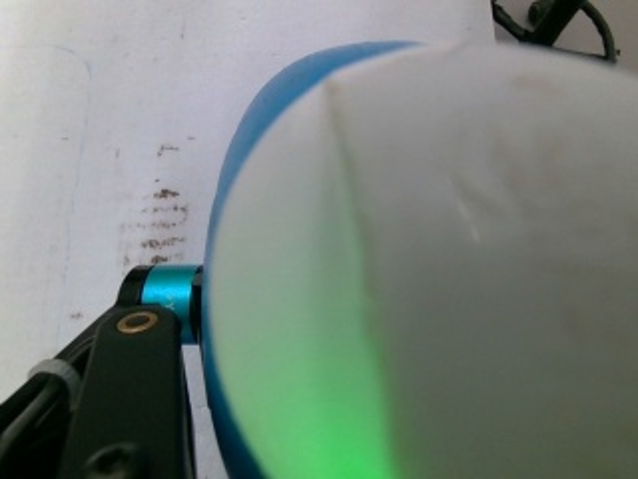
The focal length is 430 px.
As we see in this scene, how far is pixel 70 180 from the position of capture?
0.990ft

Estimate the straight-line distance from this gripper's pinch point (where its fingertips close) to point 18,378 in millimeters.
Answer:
264

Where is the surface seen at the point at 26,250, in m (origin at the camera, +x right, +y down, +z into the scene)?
(-0.191, 0.007, 0.290)

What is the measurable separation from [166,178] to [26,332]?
0.425 ft

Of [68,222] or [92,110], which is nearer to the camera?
[68,222]

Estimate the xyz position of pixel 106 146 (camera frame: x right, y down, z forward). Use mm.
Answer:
(-148, -65, 307)

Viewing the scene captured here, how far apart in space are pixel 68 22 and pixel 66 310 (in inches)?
8.58

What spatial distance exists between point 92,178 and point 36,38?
12.6cm

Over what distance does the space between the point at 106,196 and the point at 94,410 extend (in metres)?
0.268

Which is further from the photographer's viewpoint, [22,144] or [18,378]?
[22,144]

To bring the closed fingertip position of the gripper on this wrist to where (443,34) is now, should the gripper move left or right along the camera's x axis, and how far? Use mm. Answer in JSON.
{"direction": "right", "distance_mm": 82}

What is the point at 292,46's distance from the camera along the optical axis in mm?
325

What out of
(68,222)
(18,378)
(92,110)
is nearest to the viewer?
(18,378)

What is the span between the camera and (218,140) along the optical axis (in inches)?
12.09

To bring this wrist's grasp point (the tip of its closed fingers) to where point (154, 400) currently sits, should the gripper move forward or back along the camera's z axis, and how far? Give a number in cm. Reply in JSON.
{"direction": "back", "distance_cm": 4.9}

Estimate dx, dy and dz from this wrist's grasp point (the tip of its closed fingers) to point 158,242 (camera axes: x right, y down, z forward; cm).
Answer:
(-12.0, -0.5, 17.7)

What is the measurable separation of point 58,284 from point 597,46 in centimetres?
127.9

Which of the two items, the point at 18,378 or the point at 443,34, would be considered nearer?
the point at 18,378

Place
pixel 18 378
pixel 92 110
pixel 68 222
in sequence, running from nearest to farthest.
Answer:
1. pixel 18 378
2. pixel 68 222
3. pixel 92 110

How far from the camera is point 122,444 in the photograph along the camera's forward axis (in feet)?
0.183

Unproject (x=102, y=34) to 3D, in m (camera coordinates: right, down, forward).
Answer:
(-0.162, -0.154, 0.330)

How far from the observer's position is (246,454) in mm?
84

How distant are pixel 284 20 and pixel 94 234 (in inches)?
8.18

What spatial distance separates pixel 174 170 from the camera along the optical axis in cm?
30.2

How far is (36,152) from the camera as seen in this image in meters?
0.307

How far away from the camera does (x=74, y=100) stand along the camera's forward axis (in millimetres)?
317

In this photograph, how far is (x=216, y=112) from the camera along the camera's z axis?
31.2cm
